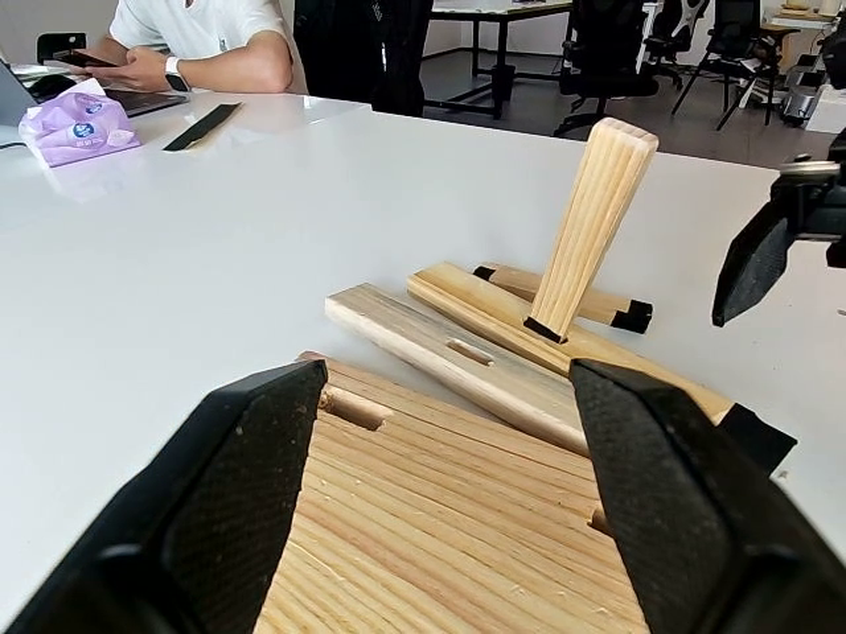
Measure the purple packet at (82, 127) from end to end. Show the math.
Actual size ≈ 12.4 cm
Endpoints: (34, 152), (122, 108)
Apparent size = √((122 − 34)² + (152 − 108)²) = 98 px
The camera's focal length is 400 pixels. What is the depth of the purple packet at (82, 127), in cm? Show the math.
Depth = focal length × actual size / apparent size = 400 × 12.4 / 98 = 50.6 cm
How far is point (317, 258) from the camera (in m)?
0.35
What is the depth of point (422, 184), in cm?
47.3
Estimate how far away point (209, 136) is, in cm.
61.1
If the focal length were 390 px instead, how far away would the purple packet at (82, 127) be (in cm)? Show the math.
Depth = focal length × actual size / apparent size = 390 × 12.4 / 98 = 49.3 cm
